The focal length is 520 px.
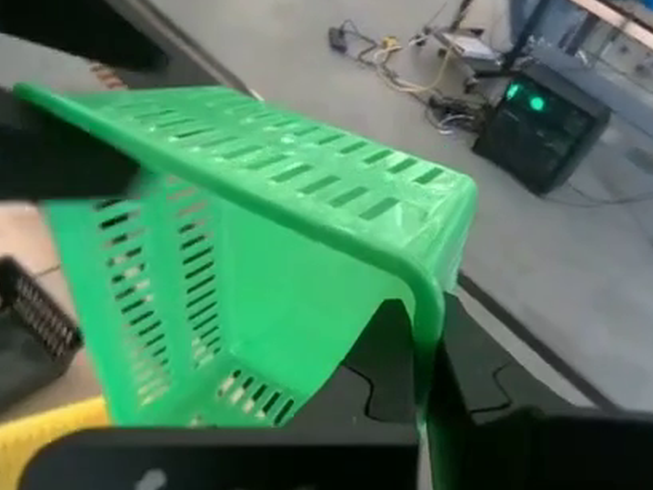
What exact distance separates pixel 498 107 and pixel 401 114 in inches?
20.49

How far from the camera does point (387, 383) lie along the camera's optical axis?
0.067 m

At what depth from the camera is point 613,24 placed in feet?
7.469

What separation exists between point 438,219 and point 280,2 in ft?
11.931

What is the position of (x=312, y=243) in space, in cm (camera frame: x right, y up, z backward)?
(-0.5, 0.1, -18.3)

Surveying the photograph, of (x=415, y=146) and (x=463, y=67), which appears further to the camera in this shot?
(x=463, y=67)

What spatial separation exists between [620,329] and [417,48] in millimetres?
2274

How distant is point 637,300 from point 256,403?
2.545m

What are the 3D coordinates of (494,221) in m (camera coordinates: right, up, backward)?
(0.788, 0.113, -2.368)

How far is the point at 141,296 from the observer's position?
180mm

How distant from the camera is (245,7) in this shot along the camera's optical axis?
10.361ft

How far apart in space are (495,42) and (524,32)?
47.7 cm

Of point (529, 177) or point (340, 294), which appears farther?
point (529, 177)

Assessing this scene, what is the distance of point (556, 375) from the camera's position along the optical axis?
6.016ft

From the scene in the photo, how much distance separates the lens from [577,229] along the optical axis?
253.7 centimetres

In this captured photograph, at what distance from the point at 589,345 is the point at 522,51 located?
2014mm

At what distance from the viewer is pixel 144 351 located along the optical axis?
18.7cm

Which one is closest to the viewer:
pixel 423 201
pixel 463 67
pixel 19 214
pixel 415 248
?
pixel 415 248

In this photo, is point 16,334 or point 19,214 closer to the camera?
point 16,334

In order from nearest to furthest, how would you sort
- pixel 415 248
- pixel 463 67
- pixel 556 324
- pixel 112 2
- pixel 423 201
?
pixel 415 248
pixel 423 201
pixel 112 2
pixel 556 324
pixel 463 67

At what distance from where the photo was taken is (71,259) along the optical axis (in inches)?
6.07

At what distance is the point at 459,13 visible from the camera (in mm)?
3371

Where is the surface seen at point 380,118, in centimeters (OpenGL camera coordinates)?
(29.2, 67.0, -270.4)
